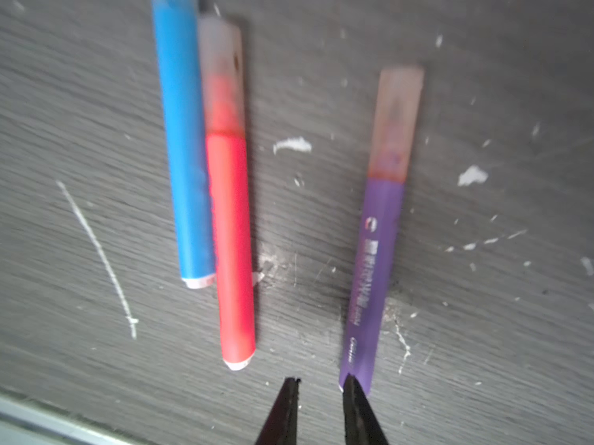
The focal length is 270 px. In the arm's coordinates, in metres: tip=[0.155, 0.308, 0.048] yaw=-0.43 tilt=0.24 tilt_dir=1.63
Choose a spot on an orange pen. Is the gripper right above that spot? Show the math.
Orange pen: pixel (219, 42)
Going straight down, the gripper lands at: (329, 327)
Error right in the picture: about -0.039 m
Error up in the picture: about 0.114 m
Picture right, in the arm's axes = (cos(yaw), sin(yaw)) = (cos(-0.43), sin(-0.43)) = (0.909, -0.417)
Picture up, in the arm's axes = (-sin(yaw), cos(yaw)) = (0.417, 0.909)
Move = error right * picture right + error up * picture up = -0.039 * (0.909, -0.417) + 0.114 * (0.417, 0.909) = (0.012, 0.120) m
Target = tip + move = (0.155, 0.308) + (0.012, 0.120) = (0.167, 0.428) m
Length of the move = sqrt(0.012^2 + 0.120^2) = 0.121 m
Lined up (within 0.02 m)? 0.121 >= 0.02, so no
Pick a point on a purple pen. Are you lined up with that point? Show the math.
Purple pen: pixel (401, 81)
Going straight down, the gripper lands at: (329, 327)
Error right in the picture: about 0.028 m
Error up in the picture: about 0.103 m
Picture right, in the arm's axes = (cos(yaw), sin(yaw)) = (cos(-0.43), sin(-0.43)) = (0.909, -0.417)
Picture up, in the arm's axes = (-sin(yaw), cos(yaw)) = (0.417, 0.909)
Move = error right * picture right + error up * picture up = 0.028 * (0.909, -0.417) + 0.103 * (0.417, 0.909) = (0.068, 0.082) m
Target = tip + move = (0.155, 0.308) + (0.068, 0.082) = (0.223, 0.390) m
Length of the move = sqrt(0.068^2 + 0.082^2) = 0.107 m
Lined up (within 0.02 m)? 0.107 >= 0.02, so no
